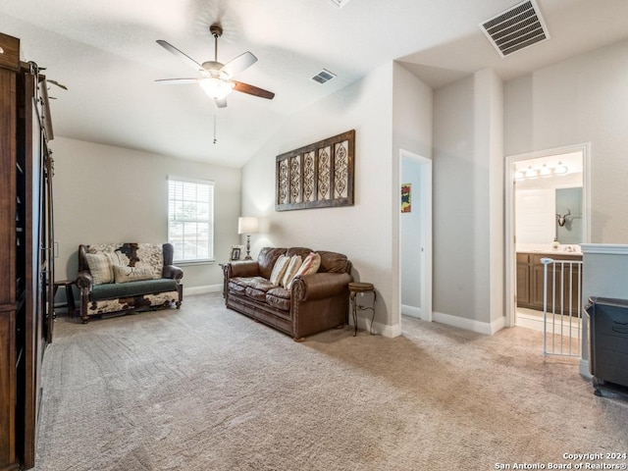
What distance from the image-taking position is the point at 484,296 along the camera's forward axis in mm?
3641

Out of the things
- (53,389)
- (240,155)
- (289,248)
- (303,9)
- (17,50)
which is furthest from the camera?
(240,155)

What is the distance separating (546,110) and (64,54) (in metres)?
5.74

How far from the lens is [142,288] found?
441 cm

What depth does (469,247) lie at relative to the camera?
3805mm

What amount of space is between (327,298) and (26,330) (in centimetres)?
264

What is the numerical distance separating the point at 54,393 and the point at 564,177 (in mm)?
6876

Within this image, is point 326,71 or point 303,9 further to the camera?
point 326,71

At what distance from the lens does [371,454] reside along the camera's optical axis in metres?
1.59

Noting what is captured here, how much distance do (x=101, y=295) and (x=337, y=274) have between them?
3.29m

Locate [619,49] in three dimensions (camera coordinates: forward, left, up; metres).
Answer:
(3.10, -3.24, 1.97)

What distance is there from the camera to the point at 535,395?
218 centimetres

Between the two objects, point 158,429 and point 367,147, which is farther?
point 367,147

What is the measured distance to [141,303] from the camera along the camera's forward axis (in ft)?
14.5

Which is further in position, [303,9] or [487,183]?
[487,183]

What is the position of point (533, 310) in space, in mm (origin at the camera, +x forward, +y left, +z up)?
(4625, -3468, -1187)

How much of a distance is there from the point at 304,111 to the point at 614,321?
4415mm

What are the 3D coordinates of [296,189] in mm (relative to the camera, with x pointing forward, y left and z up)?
(4875, 286, 761)

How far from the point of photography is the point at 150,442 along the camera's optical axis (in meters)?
1.69

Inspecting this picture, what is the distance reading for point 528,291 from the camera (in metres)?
4.61

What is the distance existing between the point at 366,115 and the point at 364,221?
1.37m

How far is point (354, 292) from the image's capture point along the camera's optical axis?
3520 mm

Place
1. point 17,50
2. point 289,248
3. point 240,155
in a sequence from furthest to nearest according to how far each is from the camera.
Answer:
1. point 240,155
2. point 289,248
3. point 17,50
